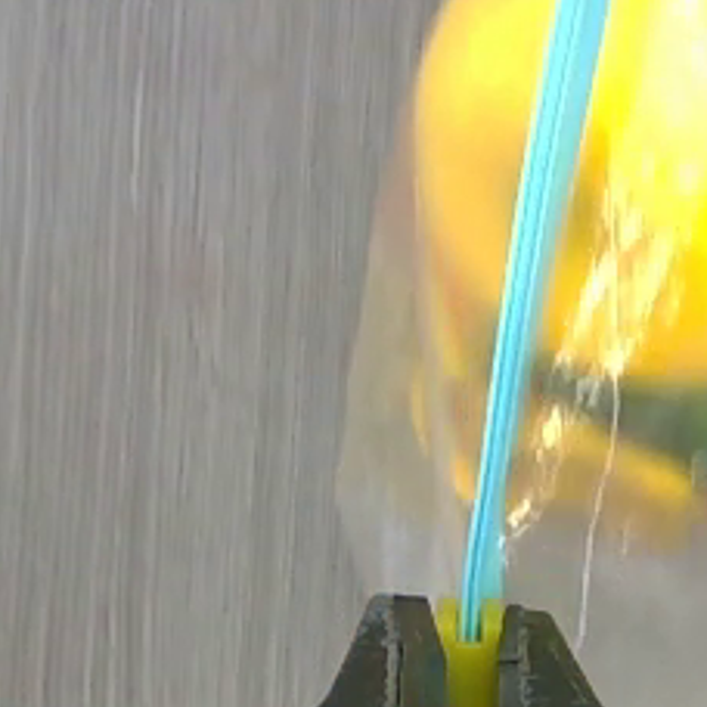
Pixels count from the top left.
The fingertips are 0.195m off the table.
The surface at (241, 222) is 0.000m above the table.
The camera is 0.343m above the table.
